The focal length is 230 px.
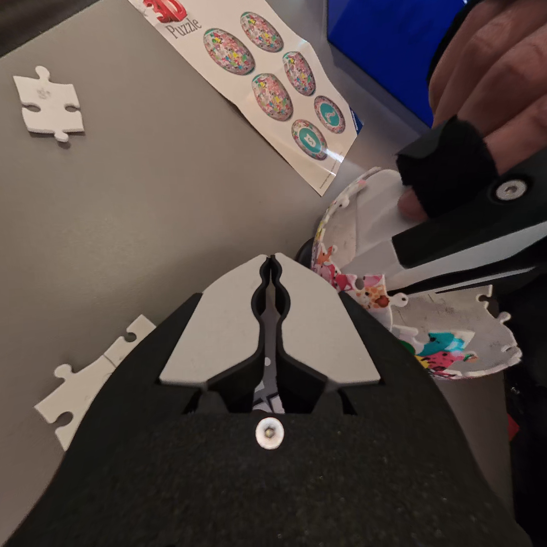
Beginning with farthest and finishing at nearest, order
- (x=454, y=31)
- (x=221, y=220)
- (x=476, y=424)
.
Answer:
1. (x=476, y=424)
2. (x=221, y=220)
3. (x=454, y=31)

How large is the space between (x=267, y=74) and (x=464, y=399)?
1.330ft

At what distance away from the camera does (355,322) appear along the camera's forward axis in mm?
82

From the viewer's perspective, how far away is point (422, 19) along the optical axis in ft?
0.825

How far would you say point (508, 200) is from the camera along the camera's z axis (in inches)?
2.54

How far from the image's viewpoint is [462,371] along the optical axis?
0.107 metres

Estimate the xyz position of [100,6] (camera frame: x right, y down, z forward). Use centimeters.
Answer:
(-11.5, -17.8, 15.3)

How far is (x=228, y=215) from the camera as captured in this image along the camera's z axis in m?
0.167

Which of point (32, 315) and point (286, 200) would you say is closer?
point (32, 315)

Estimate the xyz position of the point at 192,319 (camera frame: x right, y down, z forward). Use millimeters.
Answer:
(-29, 17, 82)

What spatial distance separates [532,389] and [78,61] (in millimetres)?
575

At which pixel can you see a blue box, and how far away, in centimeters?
(385, 44), 28.0 centimeters

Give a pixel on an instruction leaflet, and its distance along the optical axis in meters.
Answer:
[266,83], 0.212 meters

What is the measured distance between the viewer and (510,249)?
0.082m

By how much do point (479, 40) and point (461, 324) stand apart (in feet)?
0.459

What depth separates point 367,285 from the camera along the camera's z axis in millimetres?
102

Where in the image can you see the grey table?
[177, 192]

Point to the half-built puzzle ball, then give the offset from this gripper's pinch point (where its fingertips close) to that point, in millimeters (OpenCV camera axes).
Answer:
(349, 236), offset (41, -10, -23)

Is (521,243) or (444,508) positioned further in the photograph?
(521,243)

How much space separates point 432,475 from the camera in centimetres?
4.3

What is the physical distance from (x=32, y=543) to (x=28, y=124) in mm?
168
